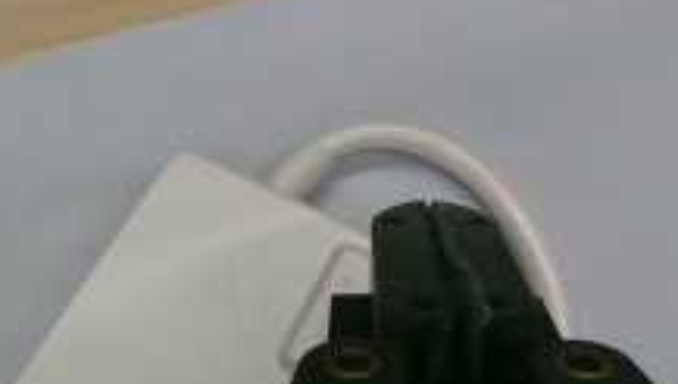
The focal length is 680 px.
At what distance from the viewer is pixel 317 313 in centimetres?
13.4

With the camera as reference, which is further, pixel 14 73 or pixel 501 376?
pixel 14 73

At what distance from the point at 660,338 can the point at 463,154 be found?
66mm

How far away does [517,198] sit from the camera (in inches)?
6.57

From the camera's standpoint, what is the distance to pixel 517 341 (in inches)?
3.12

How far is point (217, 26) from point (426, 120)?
0.07 metres

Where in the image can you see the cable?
[407, 142]

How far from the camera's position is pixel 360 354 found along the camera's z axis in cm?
7.5

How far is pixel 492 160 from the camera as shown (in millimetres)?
179

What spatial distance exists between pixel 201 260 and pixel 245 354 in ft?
0.07

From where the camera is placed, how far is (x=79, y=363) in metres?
0.13

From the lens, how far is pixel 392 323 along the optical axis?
0.08 meters

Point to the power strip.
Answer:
(173,335)

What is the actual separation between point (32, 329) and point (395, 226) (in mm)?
101

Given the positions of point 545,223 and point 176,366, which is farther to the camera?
point 545,223

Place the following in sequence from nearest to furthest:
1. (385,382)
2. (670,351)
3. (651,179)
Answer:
(385,382)
(670,351)
(651,179)

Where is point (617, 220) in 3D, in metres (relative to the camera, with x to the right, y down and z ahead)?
(0.072, 0.007, 0.171)

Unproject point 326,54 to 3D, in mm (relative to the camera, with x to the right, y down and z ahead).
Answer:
(-3, -38, 194)

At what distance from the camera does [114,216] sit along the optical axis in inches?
6.76
